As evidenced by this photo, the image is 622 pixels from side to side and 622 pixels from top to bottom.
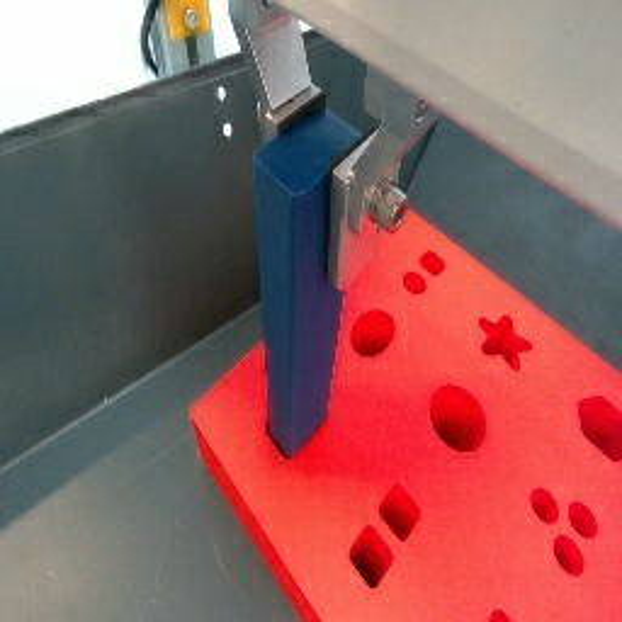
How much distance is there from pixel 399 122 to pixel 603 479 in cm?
22.4

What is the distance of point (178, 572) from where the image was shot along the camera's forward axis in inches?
9.11

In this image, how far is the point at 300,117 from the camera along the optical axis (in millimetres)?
123

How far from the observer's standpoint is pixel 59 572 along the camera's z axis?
22.9 cm

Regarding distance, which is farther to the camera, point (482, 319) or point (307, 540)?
point (482, 319)

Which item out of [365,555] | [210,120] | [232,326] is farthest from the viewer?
[232,326]

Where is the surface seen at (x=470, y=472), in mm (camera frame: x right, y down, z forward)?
(97, 71, 219)

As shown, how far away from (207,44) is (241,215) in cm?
10.2

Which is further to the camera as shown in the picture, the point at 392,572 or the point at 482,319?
the point at 482,319

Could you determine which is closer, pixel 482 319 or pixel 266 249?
pixel 266 249

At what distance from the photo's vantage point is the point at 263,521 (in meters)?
0.202

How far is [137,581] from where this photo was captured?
22.8 centimetres

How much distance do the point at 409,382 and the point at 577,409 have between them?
0.109 m

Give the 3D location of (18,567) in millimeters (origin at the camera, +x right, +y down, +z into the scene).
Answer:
(-174, 117, 229)

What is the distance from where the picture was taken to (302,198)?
0.362ft

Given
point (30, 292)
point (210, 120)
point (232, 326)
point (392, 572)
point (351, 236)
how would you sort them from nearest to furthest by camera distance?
point (351, 236)
point (392, 572)
point (30, 292)
point (210, 120)
point (232, 326)

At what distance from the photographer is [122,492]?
0.254 metres

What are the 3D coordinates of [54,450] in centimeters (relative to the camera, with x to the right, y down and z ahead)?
(-17.6, 7.4, 26.5)

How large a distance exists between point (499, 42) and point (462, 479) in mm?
196

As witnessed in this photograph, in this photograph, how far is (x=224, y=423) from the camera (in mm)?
229

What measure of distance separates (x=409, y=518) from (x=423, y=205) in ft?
0.840

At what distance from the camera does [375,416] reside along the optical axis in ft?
0.769

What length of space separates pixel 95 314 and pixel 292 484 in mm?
163
